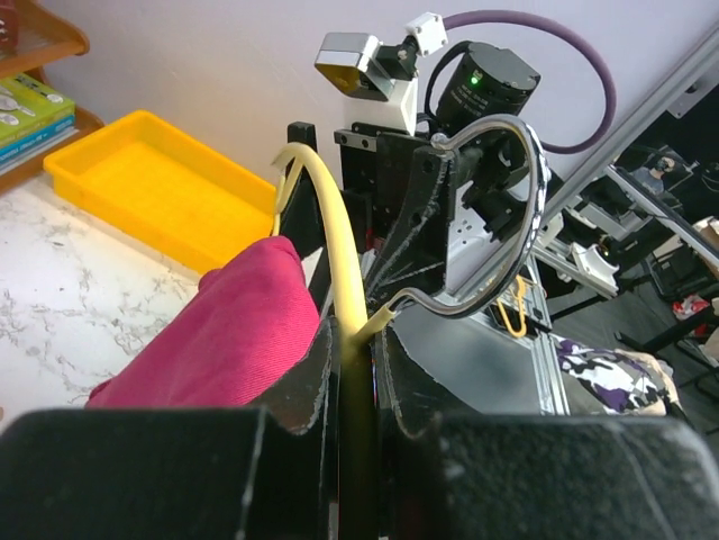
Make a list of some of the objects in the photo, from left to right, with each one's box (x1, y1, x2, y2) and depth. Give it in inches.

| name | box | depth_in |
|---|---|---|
| green box | [0, 74, 75, 147] | 26.6 |
| wooden shelf | [0, 0, 103, 195] | 27.1 |
| yellow plastic tray | [44, 110, 275, 273] | 31.0 |
| patterned cloth | [552, 335, 676, 414] | 44.2 |

